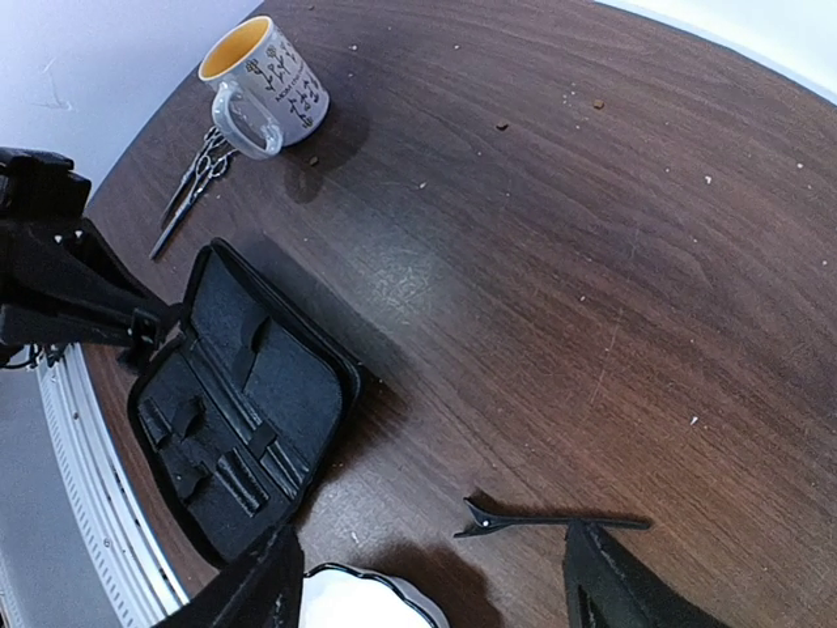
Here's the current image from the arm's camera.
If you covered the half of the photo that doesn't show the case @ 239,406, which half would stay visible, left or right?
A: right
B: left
B
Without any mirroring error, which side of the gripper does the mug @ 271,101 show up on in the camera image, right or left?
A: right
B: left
B
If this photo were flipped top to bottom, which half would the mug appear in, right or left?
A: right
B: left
B
